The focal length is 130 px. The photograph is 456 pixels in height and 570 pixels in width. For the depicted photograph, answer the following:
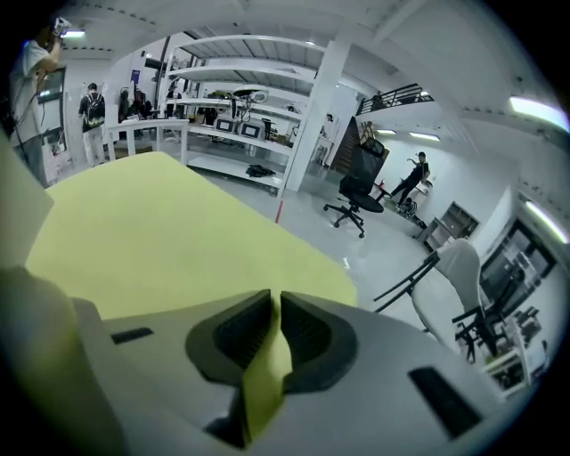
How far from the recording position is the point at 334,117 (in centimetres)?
285.8

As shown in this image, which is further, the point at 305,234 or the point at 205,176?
the point at 205,176

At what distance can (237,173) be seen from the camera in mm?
1651

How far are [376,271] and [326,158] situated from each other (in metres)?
3.414

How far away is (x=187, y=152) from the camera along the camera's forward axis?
192.2cm

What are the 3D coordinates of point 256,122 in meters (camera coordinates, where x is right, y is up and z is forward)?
(-0.257, 1.284, 1.383)

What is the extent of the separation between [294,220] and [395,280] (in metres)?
1.336

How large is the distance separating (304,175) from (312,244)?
1.331 metres

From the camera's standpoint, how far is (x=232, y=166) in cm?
178.1

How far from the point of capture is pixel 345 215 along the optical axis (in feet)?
5.467

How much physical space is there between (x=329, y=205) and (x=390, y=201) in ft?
8.748

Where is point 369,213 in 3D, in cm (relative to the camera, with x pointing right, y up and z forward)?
(188.7, 29.2, 242.9)

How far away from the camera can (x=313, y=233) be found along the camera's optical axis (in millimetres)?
1370

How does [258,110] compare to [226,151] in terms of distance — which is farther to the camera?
[226,151]

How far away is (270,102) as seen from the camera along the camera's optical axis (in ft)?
4.118

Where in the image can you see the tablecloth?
(150, 232)

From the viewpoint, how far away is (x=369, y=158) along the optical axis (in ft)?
4.692
